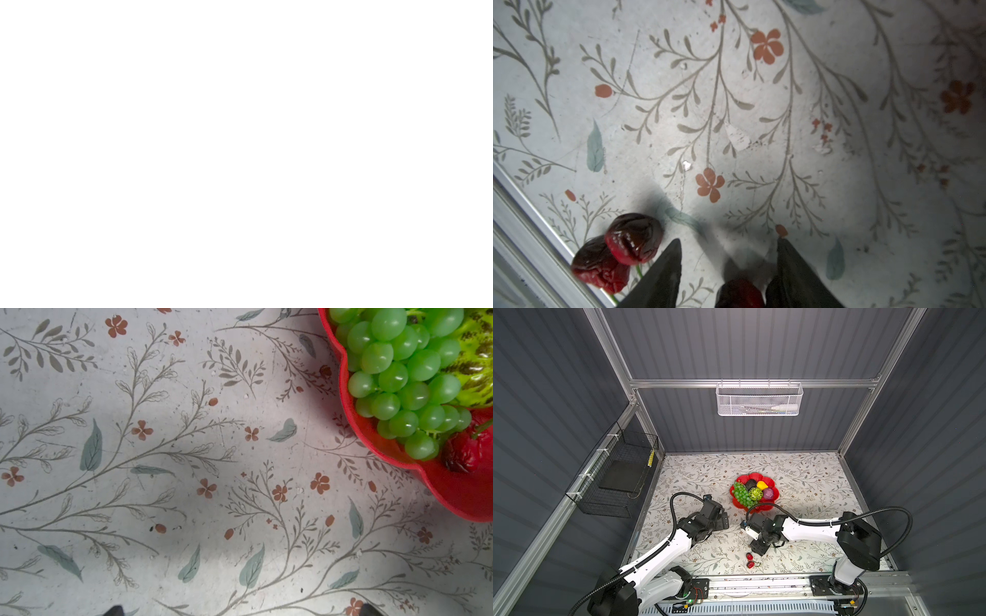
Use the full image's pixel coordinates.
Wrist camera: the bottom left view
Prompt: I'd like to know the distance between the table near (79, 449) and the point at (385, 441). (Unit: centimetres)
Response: Around 23 centimetres

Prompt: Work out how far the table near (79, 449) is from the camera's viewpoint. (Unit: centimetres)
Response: Around 17 centimetres

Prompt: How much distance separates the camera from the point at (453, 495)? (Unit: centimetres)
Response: Around 18 centimetres

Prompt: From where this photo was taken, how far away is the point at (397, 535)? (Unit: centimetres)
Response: Around 21 centimetres

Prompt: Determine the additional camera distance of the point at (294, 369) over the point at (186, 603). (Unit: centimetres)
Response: Around 5 centimetres

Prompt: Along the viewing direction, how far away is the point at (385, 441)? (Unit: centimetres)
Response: Around 20 centimetres

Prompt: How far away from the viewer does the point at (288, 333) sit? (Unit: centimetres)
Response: Around 22 centimetres

